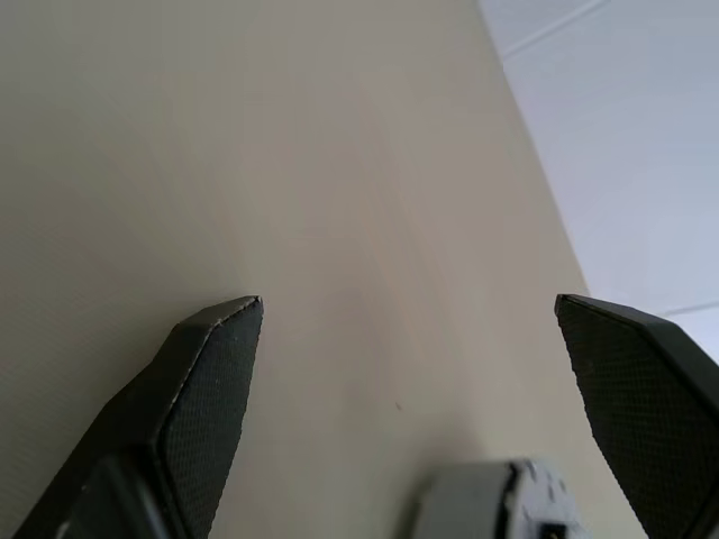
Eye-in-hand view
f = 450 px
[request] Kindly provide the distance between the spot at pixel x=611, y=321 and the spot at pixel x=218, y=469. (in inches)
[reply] 2.8 in
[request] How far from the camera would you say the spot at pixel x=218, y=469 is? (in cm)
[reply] 7.4 cm
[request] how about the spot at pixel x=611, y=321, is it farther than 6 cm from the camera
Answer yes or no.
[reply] Yes
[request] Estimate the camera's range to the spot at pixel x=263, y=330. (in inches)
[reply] 4.2 in
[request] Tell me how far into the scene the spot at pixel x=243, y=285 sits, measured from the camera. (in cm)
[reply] 10.8 cm
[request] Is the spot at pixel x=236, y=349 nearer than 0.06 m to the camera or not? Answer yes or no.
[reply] No
